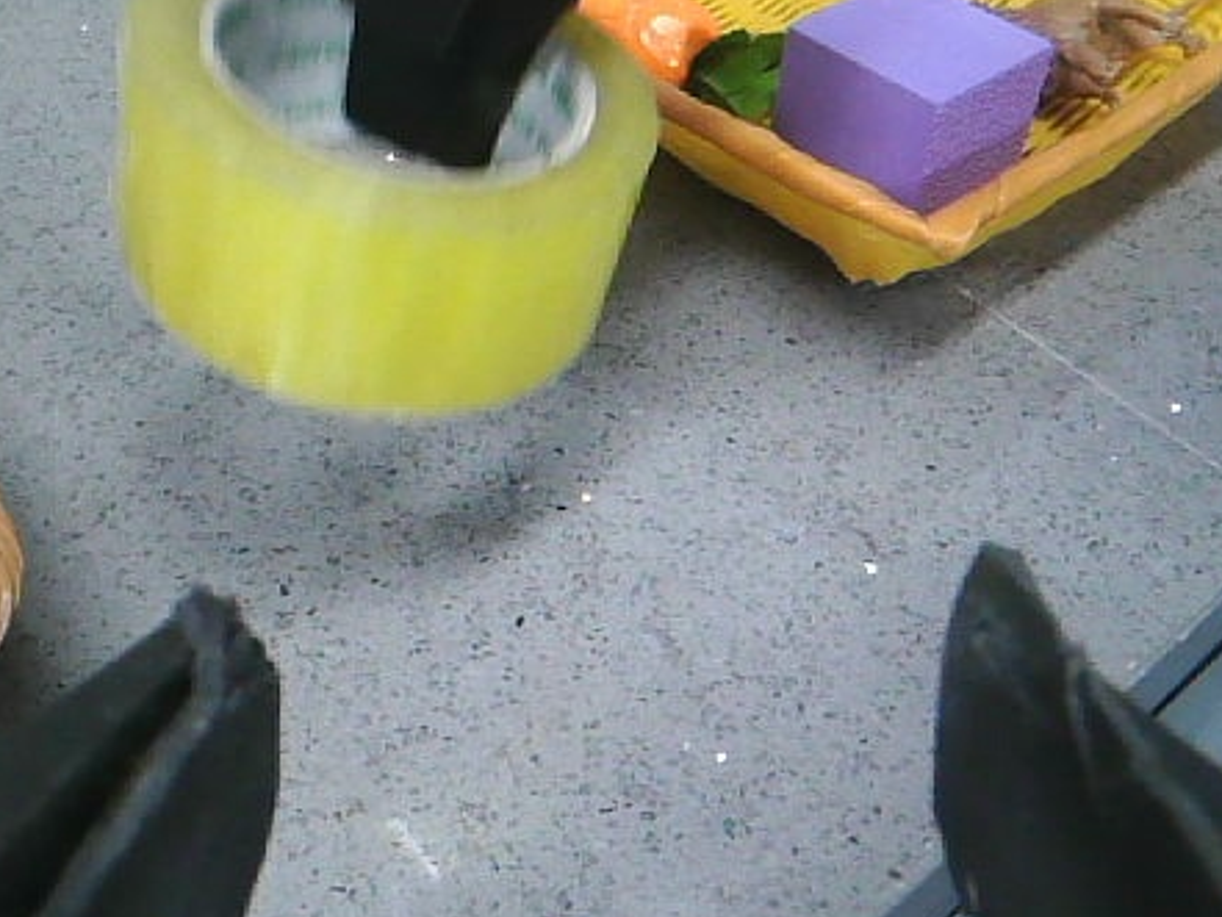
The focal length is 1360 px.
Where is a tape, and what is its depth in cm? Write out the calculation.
Position in the image: (347, 275)
Opposite edges: (123, 96), (617, 261)
Apparent size = √((617 - 123)² + (261 - 96)²) = 521 px
True size ≈ 10.3 cm
Distance = focal length × true size / apparent size = 1360 × 10.3 / 521 = 26.9 cm
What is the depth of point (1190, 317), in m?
0.443
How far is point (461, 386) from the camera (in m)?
0.281
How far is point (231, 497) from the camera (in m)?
0.375
